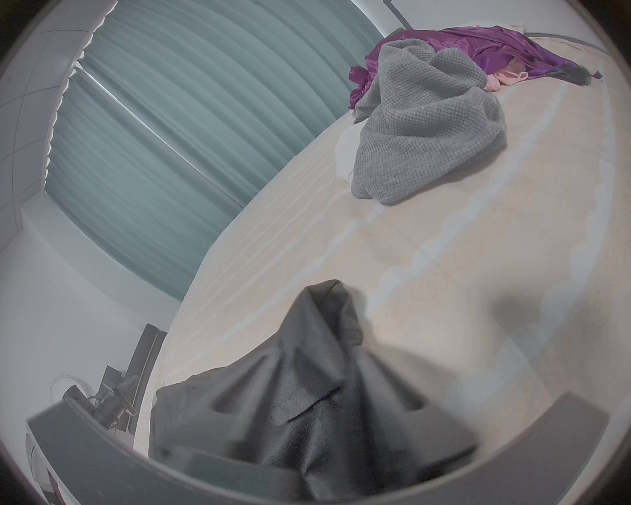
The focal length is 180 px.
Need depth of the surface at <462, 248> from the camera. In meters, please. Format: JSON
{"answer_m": 0.091}
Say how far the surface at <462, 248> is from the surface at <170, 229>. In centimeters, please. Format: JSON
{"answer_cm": 197.7}
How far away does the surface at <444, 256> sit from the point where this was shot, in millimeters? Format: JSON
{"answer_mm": 96}
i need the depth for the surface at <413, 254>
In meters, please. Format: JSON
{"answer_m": 0.113}
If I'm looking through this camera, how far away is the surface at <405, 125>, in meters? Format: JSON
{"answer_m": 0.127}
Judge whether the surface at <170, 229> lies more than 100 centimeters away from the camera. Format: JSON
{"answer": true}
